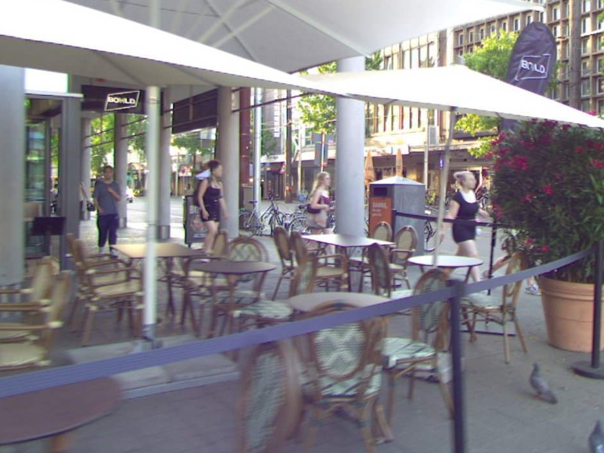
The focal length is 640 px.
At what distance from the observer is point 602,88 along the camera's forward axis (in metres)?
31.0

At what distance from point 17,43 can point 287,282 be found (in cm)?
432

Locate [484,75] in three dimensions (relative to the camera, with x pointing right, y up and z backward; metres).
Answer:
(1.21, 0.96, -4.11)

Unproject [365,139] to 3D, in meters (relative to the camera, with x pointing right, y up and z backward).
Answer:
(0.89, 1.17, -8.78)

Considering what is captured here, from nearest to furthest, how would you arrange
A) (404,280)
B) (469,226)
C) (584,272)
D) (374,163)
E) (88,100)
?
(584,272), (469,226), (404,280), (88,100), (374,163)

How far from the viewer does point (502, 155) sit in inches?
215

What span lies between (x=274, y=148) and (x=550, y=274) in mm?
57334

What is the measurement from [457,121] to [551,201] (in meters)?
1.33

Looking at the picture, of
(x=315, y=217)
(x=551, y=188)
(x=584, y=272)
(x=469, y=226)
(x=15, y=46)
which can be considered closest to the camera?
(x=551, y=188)

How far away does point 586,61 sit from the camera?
31557 mm

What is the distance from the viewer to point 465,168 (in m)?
8.23

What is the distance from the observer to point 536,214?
17.5 feet

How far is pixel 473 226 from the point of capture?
8.18 meters

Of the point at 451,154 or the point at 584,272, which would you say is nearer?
the point at 451,154

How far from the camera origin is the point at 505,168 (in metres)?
5.47

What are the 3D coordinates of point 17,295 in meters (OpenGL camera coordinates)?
(-3.31, -0.76, -7.82)

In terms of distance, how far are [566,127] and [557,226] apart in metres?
28.6

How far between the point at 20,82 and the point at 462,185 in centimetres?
1067

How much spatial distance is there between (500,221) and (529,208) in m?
0.51

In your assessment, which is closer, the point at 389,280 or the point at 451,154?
the point at 451,154

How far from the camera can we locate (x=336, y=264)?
726 cm

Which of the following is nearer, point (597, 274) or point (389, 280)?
point (597, 274)

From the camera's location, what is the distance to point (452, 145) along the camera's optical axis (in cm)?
468
